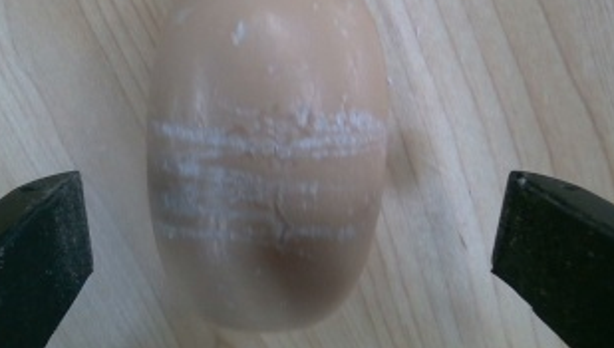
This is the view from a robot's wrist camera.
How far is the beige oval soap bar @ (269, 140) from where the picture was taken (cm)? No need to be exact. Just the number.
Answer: 8
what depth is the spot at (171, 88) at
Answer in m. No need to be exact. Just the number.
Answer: 0.08
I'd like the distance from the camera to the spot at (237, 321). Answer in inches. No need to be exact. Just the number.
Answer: 3
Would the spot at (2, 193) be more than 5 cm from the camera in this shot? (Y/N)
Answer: Y
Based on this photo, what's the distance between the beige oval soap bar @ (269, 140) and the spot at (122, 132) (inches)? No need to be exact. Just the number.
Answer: 2
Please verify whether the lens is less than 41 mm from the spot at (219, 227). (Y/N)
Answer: N
